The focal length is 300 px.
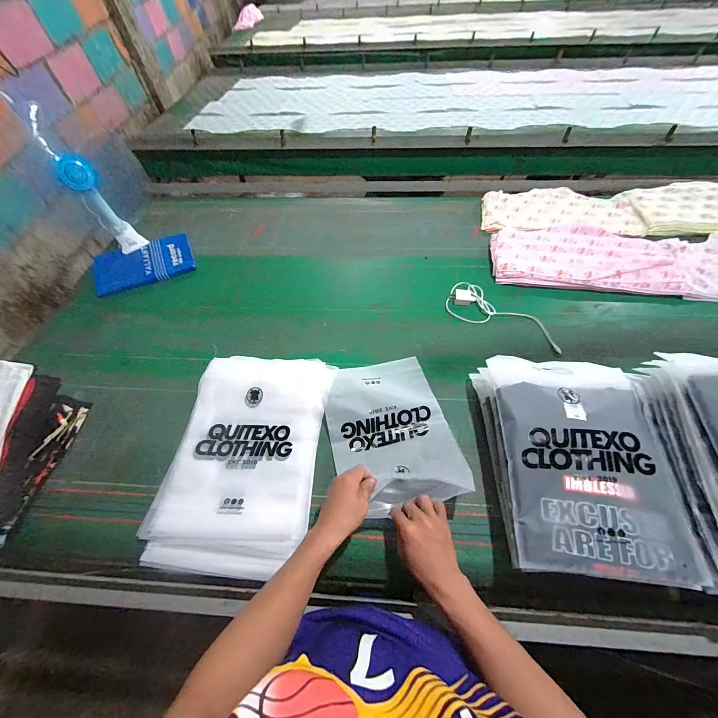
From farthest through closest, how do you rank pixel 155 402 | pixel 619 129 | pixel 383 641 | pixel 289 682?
1. pixel 619 129
2. pixel 155 402
3. pixel 383 641
4. pixel 289 682

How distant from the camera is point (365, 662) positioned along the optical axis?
352 mm

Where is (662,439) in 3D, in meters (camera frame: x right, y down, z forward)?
(0.525, 0.140, 0.522)

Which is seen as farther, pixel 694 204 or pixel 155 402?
pixel 694 204

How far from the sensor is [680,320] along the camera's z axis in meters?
0.771

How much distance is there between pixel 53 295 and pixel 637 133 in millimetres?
3101

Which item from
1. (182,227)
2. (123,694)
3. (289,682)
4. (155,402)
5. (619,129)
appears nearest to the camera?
(289,682)

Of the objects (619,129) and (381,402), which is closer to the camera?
(381,402)

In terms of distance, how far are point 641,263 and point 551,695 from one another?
3.291 ft

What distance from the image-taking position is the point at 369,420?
651mm

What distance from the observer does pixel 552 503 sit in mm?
464

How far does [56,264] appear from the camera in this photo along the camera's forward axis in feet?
5.544

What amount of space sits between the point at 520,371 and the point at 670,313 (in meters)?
0.563

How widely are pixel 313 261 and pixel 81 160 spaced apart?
0.697 metres

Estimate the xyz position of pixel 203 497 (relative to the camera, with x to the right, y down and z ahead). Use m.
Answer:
(-0.293, 0.260, 0.568)

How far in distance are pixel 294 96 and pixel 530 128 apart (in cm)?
157.7

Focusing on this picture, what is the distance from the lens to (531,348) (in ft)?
2.393

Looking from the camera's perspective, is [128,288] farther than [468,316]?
Yes

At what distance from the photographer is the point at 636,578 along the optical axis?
42.0 cm

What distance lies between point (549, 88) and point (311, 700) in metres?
2.988

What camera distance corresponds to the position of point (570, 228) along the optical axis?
3.193 feet

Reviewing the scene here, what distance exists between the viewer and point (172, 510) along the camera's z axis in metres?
0.558

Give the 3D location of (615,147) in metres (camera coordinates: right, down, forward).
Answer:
(1.224, -1.010, 1.442)
